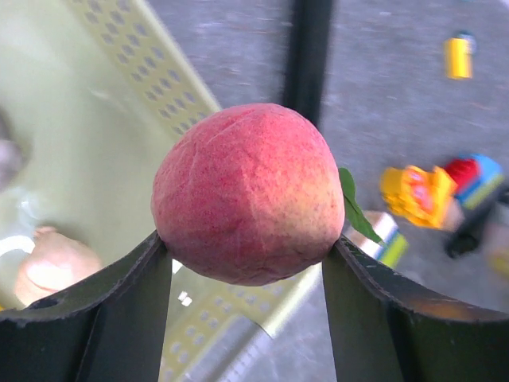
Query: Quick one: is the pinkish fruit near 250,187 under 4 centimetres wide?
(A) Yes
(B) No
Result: B
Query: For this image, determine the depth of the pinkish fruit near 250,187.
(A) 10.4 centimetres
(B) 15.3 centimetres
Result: A
